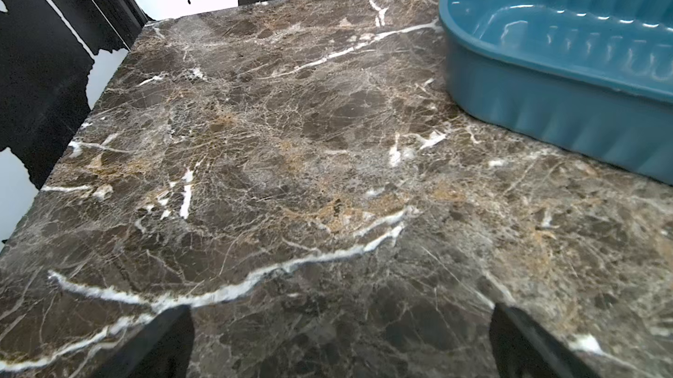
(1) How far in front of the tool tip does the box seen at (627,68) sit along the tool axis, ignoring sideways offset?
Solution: 6.4 inches
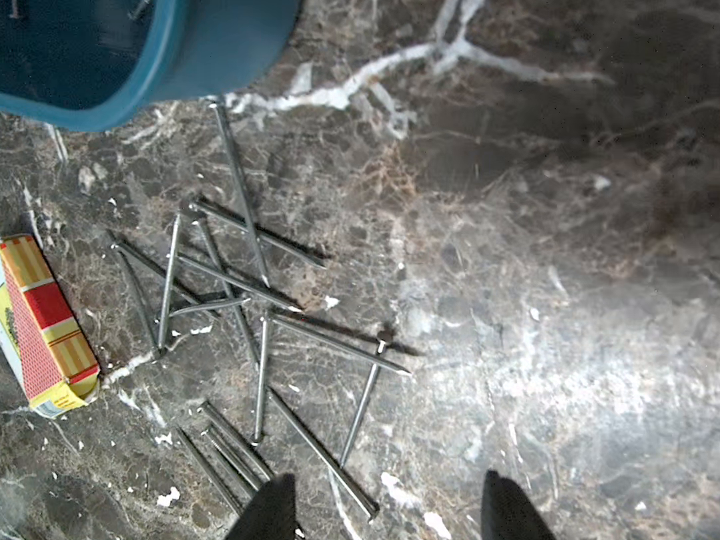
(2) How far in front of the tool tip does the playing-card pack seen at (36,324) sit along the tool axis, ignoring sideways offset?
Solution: 6.3 inches
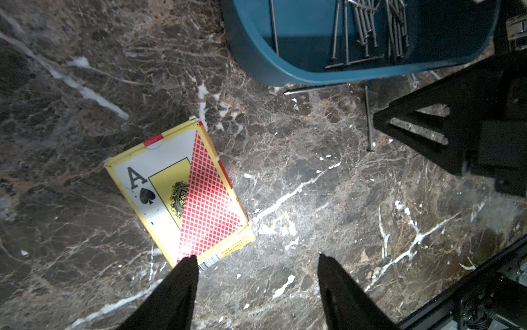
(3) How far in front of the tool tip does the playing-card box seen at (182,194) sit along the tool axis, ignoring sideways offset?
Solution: 1.9 inches
